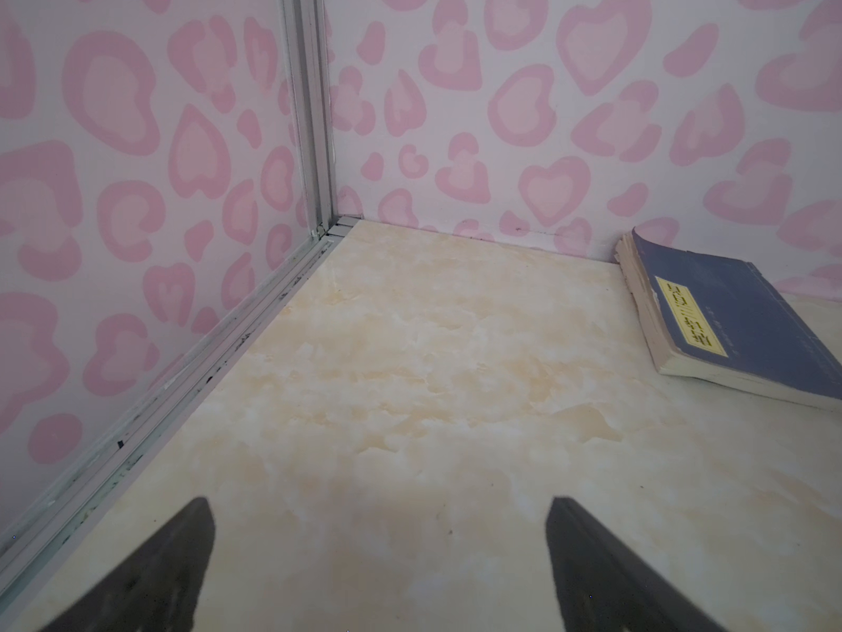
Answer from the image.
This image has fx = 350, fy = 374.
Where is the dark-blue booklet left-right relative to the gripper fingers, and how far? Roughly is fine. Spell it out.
twenty-nine centimetres to the right
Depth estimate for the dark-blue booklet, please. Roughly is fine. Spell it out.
twenty-nine centimetres
